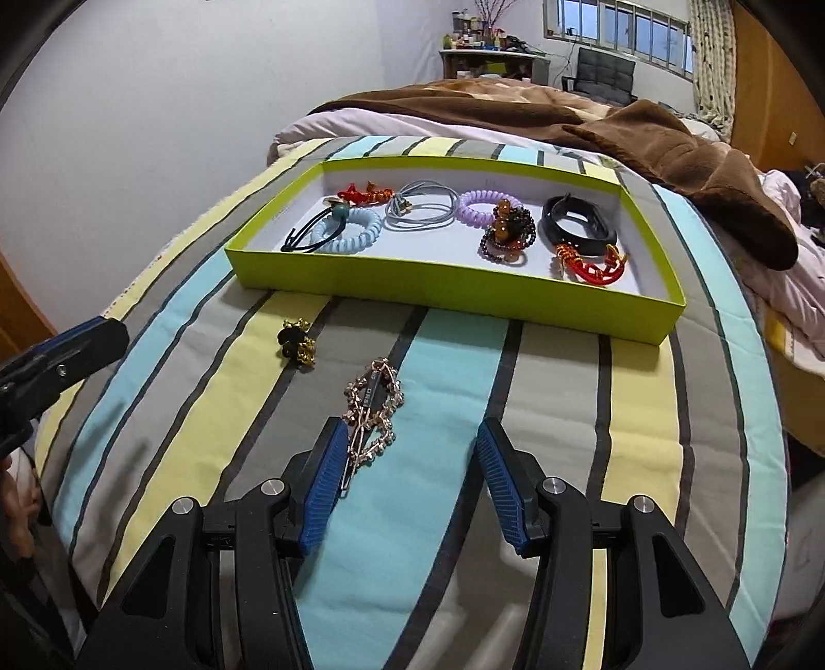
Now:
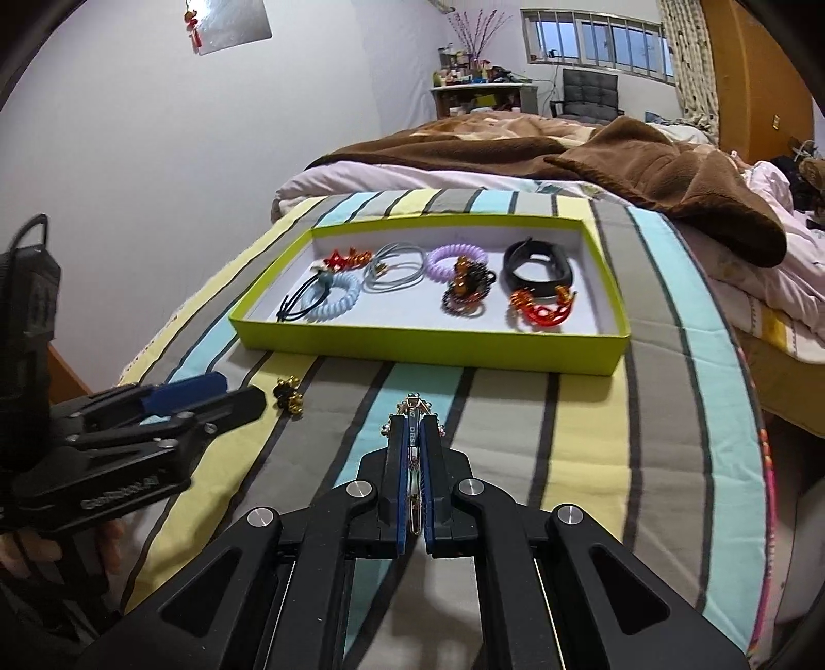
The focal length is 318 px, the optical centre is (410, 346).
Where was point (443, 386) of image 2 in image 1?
[488, 339]
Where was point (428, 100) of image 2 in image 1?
[436, 62]
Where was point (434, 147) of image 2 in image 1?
[447, 102]
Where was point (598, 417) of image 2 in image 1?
[650, 387]
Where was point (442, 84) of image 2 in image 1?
[452, 47]
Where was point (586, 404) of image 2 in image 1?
[638, 373]
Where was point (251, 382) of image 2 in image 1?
[249, 325]
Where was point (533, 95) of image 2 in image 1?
[545, 68]
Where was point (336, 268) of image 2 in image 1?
[352, 204]
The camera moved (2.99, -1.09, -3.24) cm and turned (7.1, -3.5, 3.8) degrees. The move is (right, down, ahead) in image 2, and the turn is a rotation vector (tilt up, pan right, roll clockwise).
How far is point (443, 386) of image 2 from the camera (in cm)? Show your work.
In image 1: (488, 339)
Lens distortion: small
Corrected for the turn = (488, 339) rotated by (-7.1, 3.5, -3.8) degrees = (510, 373)
Parallax in x = 510 - 443 = 67 px
Pixels from centre = 510 - 410 = 100 px
Depth = (focal length · move right - pixels from centre · move ahead) / parallax = (318 · 2.99 - 100 · (-3.24)) / 67 = (950.82 - (-324)) / 67 = 1274.82 / 67 = 19.0 cm
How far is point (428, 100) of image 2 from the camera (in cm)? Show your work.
In image 1: (436, 62)
Lens distortion: too large to triangulate
Estimated depth ≈ 187.6 cm
